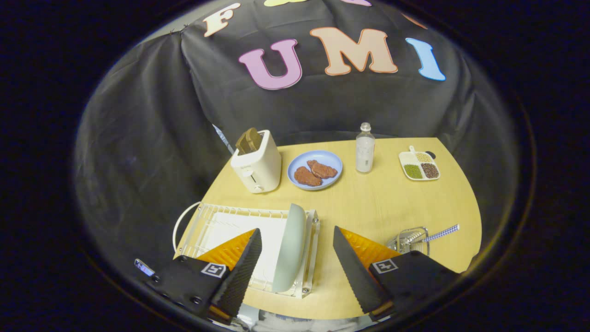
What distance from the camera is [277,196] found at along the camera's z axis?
0.524 meters

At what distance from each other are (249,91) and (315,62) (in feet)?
1.251

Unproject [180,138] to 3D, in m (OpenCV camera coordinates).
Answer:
(-0.652, -0.215, 0.627)

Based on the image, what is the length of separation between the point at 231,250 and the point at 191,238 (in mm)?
543

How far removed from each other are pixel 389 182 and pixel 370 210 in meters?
0.141

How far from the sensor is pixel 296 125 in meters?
0.798

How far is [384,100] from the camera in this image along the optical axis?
553 mm

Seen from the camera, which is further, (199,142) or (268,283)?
(199,142)

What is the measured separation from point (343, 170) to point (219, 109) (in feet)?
2.621

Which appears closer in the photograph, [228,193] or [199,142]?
[228,193]

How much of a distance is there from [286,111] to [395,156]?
1.924 feet

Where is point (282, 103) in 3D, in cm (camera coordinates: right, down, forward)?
(-8.2, -40.6, 70.4)

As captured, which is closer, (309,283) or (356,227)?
(309,283)

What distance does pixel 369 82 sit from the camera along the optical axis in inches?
20.00

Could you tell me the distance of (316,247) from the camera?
0.328 meters

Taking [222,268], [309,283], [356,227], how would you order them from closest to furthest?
1. [222,268]
2. [309,283]
3. [356,227]

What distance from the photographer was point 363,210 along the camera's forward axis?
0.390 meters

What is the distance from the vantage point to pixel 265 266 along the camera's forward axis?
1.005 ft

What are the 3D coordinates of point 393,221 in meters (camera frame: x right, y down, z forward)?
(0.257, 0.152, 0.328)

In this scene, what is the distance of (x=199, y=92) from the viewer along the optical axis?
622 mm

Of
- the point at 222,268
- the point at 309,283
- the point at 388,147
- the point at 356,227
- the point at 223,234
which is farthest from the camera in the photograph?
the point at 388,147

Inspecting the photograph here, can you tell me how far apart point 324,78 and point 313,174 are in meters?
0.508

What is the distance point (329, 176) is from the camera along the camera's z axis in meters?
0.509
